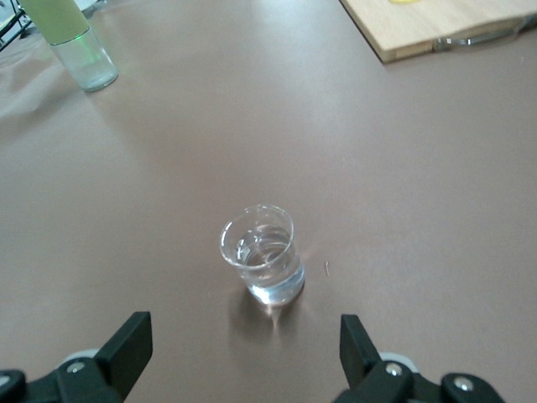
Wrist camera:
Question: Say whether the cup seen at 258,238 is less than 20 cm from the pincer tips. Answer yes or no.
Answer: Yes

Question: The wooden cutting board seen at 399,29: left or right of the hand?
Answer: right

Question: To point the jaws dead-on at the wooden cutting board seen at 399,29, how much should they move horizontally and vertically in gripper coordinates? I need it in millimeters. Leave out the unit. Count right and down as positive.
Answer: [182, -254]

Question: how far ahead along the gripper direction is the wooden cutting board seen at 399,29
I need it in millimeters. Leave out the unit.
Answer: 286

